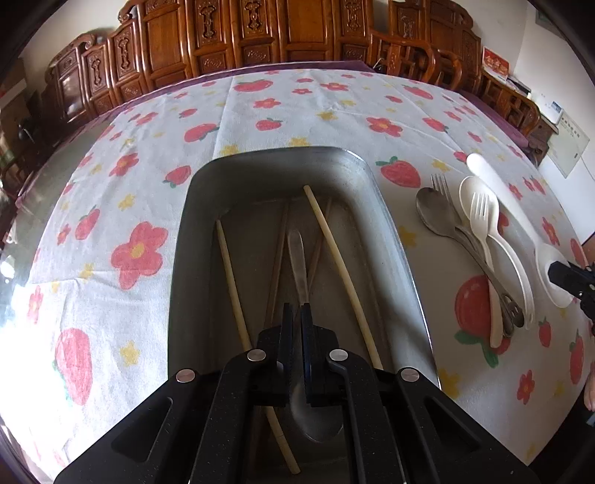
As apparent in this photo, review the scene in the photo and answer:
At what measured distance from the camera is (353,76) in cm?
40.8

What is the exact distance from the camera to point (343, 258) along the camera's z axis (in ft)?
0.558

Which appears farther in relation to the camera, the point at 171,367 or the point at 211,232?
the point at 211,232

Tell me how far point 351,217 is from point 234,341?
13.1 cm

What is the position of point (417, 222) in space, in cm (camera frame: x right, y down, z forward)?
(11.0, -2.9, 18.9)

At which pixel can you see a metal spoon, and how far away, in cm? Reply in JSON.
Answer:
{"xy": [312, 417], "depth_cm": 10.1}

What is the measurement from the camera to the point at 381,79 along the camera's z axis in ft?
1.357

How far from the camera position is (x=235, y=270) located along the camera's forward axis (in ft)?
0.542

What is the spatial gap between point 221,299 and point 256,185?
0.094 meters

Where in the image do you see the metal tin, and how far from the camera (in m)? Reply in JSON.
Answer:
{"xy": [178, 260], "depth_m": 0.111}

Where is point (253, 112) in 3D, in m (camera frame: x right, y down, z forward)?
(-0.066, -0.211, 0.293)

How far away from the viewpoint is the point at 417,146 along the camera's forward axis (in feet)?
0.831

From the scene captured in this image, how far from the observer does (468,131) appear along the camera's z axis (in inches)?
12.07

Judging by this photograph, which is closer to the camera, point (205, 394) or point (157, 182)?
point (205, 394)

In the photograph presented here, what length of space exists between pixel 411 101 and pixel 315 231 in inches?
15.60

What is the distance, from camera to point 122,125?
1.108 ft

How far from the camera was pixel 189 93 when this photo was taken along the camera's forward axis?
0.375 meters

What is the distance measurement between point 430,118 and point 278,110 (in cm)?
27.2

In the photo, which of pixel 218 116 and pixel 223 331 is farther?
pixel 218 116
